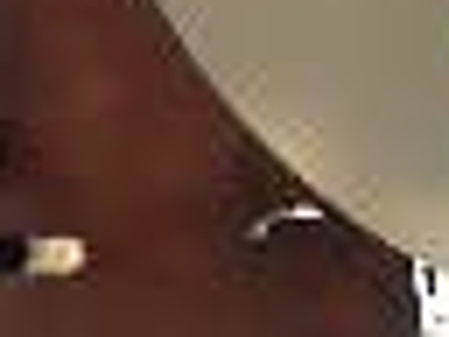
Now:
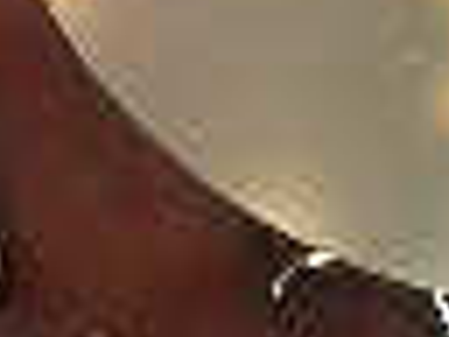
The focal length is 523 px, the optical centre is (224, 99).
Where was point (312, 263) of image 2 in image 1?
[299, 215]
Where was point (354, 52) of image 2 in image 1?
[400, 15]
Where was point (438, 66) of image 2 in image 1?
out of view
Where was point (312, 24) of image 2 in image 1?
out of view
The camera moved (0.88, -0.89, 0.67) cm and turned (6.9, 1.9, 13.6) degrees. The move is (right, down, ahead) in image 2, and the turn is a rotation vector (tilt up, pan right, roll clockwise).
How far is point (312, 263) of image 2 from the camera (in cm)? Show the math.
Match in image 1: (299, 215)
Lens distortion: too large to triangulate
Estimated depth ≈ 117.6 cm
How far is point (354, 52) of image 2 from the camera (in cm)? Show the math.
Match in image 1: (400, 15)
Lens distortion: too large to triangulate
Estimated depth ≈ 33.8 cm
